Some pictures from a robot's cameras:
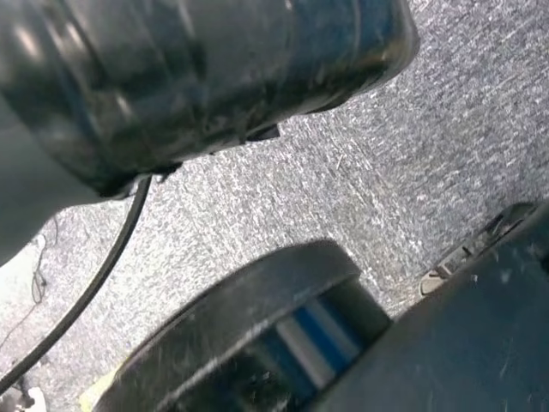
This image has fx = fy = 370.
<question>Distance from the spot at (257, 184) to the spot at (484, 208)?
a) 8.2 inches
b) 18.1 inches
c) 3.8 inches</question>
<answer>a) 8.2 inches</answer>
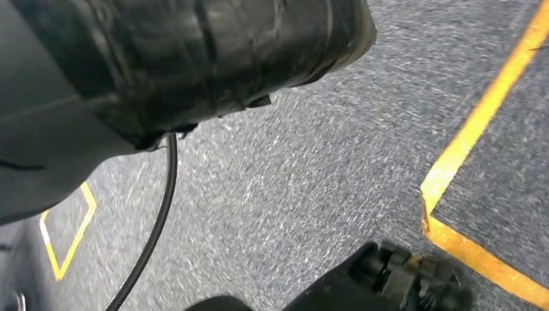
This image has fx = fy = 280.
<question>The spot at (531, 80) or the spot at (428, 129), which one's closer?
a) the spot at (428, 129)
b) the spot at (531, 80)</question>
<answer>b) the spot at (531, 80)</answer>
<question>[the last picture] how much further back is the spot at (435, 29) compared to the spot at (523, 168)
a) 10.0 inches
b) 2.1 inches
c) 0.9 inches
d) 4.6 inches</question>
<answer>b) 2.1 inches</answer>
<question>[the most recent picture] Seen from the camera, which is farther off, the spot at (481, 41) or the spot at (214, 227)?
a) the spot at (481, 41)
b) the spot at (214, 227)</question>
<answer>b) the spot at (214, 227)</answer>
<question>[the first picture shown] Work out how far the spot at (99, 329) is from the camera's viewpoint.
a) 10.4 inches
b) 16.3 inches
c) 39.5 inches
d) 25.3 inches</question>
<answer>d) 25.3 inches</answer>
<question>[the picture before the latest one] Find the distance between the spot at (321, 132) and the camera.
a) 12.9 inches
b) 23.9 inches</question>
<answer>a) 12.9 inches</answer>
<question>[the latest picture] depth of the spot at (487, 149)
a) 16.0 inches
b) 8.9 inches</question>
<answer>b) 8.9 inches</answer>
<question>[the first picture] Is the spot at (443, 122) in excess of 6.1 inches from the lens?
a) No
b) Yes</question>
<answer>b) Yes</answer>
